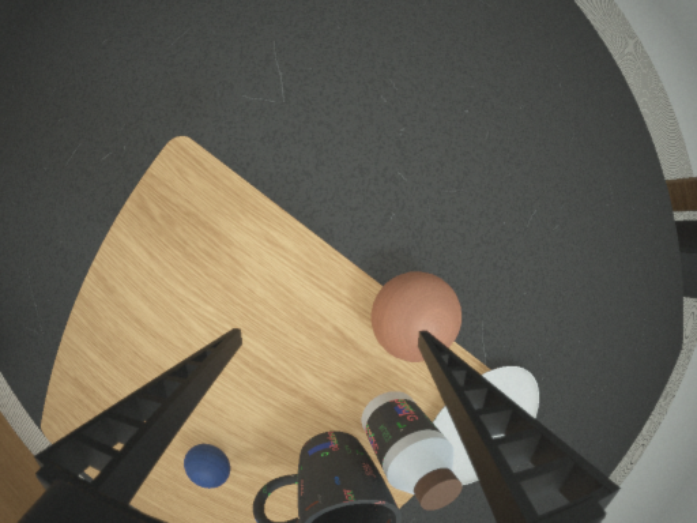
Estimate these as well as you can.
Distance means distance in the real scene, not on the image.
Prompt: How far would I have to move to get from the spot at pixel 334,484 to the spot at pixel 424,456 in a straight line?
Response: 6.4 cm

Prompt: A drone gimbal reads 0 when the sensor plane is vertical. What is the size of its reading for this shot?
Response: 78°

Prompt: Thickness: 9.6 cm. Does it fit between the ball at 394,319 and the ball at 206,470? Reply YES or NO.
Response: YES

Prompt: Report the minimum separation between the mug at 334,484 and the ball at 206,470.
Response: 2.9 cm

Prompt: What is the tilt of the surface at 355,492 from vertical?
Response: 0°

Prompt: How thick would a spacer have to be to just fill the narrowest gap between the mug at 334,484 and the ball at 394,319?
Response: 8.9 cm

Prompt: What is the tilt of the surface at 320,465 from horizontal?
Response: 86°

